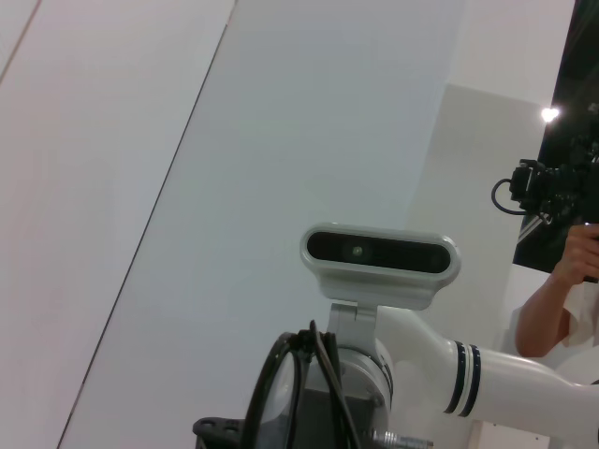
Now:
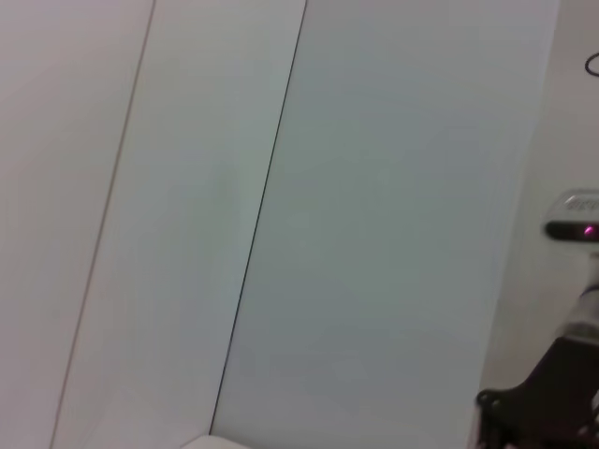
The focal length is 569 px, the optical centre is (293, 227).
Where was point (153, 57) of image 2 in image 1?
[31, 47]
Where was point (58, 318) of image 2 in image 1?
out of view
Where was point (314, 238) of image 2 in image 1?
[191, 281]
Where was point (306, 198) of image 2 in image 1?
[188, 241]
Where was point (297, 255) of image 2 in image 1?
[170, 298]
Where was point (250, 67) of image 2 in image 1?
[144, 98]
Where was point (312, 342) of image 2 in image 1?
[172, 392]
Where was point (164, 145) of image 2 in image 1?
[30, 140]
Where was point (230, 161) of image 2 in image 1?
[109, 184]
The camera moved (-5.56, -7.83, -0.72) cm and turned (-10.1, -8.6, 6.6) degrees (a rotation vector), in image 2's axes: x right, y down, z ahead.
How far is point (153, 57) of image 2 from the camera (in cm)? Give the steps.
In image 1: (31, 47)
Lens distortion: small
With the camera's turn undone = (31, 47) rotated by (10.1, 8.6, -6.6) degrees = (90, -28)
Shift in y = -28 - 57 = -85 px
Pixels from centre = -28 - 227 = -255 px
Depth = (focal length * move down - pixels from centre * move ahead) / shift = (569 * (-7.83) - (-255) * (-0.72)) / (-85) = (-4455.27 - 183.6) / (-85) = -4638.87 / (-85) = 54.6 cm
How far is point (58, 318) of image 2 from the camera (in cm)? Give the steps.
In image 1: out of view, so can't triangulate
Estimated depth ≈ 49.7 cm
